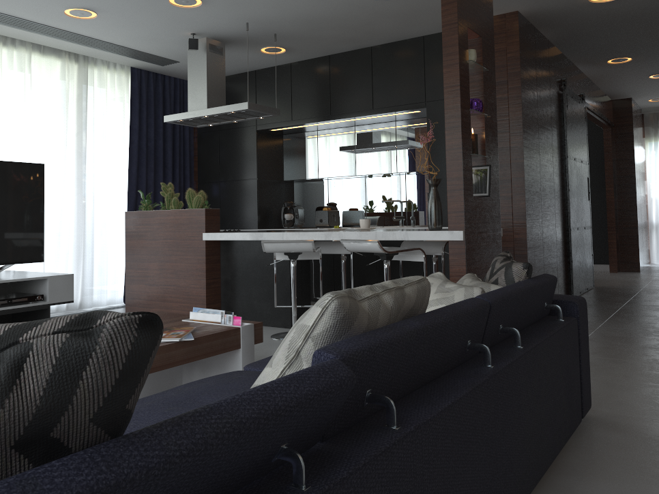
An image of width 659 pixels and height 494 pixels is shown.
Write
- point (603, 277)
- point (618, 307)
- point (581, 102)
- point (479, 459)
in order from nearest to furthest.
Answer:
point (479, 459)
point (618, 307)
point (581, 102)
point (603, 277)

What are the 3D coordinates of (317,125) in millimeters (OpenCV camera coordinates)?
(-128, -1305, 6358)

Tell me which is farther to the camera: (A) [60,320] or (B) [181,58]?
(B) [181,58]

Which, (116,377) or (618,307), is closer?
(116,377)

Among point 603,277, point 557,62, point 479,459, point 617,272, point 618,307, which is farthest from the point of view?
point 617,272

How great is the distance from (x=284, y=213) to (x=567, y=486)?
16.7ft

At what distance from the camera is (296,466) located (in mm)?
935

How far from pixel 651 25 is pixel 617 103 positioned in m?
3.73

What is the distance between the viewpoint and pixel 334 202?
22.7 ft

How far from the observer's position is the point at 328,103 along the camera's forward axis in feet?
20.0

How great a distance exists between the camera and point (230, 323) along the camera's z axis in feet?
9.90

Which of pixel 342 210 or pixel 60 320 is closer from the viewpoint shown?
pixel 60 320

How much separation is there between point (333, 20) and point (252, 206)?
2432 millimetres

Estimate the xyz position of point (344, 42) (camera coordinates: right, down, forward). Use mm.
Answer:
(148, -1965, 5643)

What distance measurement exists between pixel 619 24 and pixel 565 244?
2.14m

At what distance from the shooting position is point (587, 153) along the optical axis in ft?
22.8

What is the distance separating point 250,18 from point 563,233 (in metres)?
3.65

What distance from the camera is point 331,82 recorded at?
6.06 meters

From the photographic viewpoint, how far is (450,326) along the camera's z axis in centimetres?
151

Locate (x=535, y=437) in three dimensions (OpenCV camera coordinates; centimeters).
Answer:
(62, 57, 188)

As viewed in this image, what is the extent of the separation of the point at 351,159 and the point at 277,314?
7.63 ft

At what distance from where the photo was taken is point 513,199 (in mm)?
4974

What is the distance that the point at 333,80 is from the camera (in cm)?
604
